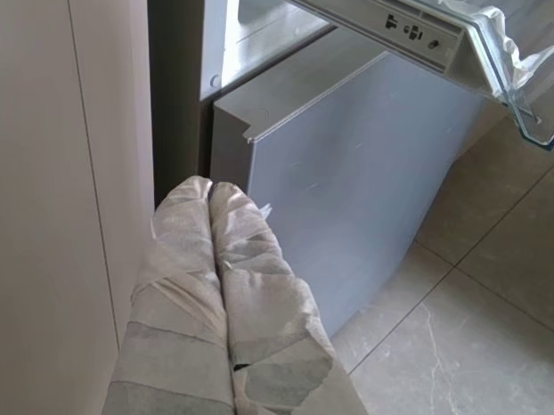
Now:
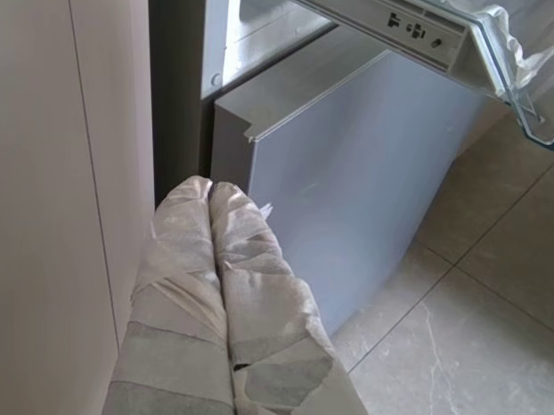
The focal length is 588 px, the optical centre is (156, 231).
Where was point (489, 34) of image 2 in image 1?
[486, 35]
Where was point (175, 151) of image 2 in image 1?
[174, 152]
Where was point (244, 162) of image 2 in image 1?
[243, 163]
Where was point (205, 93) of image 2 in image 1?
[204, 94]
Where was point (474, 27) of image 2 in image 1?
[470, 28]
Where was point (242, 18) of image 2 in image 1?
[241, 20]
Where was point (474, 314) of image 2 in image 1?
[474, 315]
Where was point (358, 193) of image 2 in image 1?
[358, 194]
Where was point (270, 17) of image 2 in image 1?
[268, 19]
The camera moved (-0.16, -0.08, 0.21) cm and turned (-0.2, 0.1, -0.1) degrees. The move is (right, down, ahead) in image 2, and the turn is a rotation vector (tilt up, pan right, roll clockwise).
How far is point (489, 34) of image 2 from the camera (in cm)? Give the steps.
Match in image 1: (486, 35)
Lens distortion: small
Corrected for the turn = (486, 35) rotated by (0.2, -0.1, 0.1) degrees = (485, 33)
Disparity in x = 485 - 489 = -4 px, too small to triangulate
Estimated depth ≈ 37.7 cm
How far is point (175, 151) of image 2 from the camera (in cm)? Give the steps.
Match in image 1: (174, 152)
Lens distortion: small
Corrected for the turn = (174, 152) rotated by (0.2, -0.1, 0.1) degrees = (173, 150)
Disparity in x = 173 - 175 = -2 px, too small to triangulate
Estimated depth ≈ 56.9 cm
